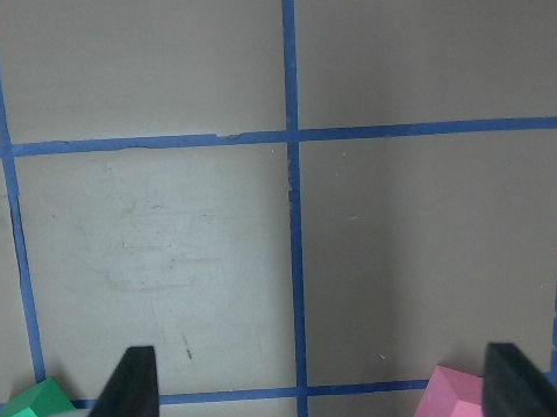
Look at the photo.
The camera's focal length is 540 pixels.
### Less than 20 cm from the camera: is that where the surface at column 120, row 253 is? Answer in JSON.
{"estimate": false}

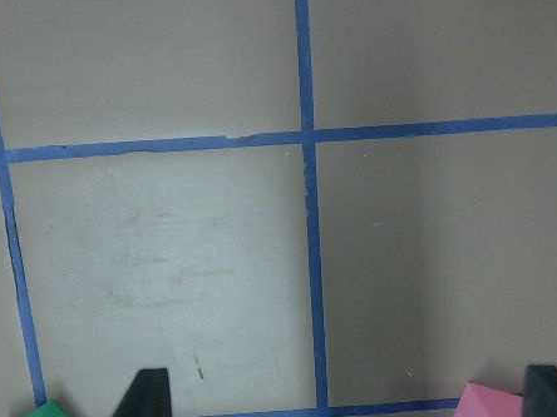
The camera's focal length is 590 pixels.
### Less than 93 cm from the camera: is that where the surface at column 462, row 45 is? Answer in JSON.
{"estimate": true}

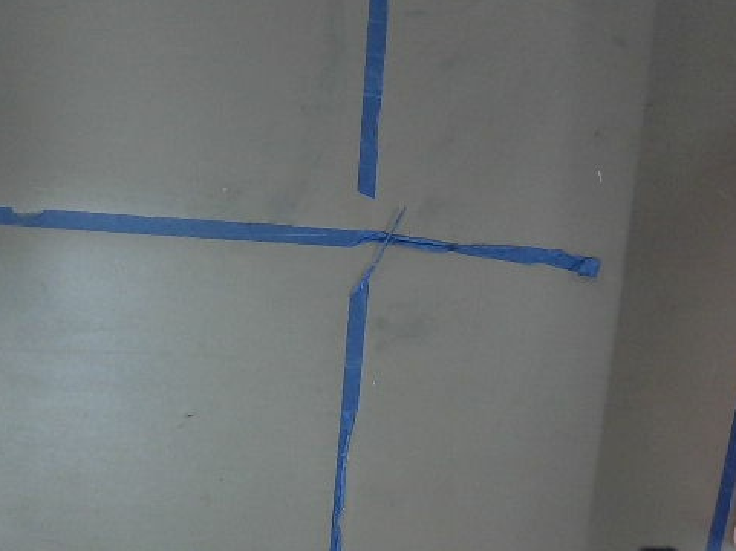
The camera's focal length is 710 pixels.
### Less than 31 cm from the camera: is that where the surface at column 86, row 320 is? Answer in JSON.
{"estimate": false}

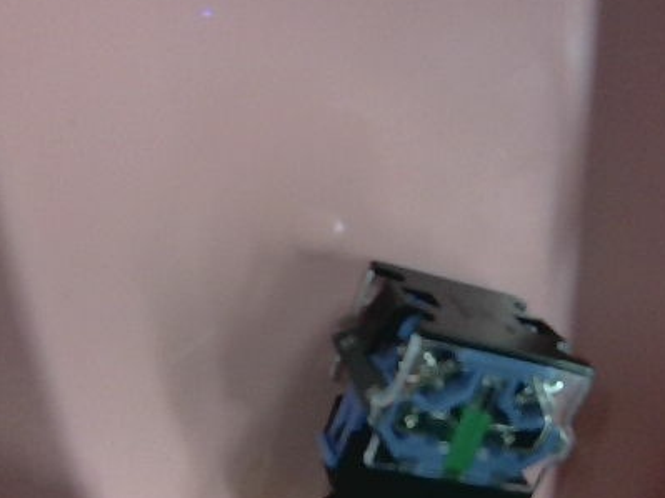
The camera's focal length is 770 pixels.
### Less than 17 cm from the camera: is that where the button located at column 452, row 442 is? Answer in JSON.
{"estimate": true}

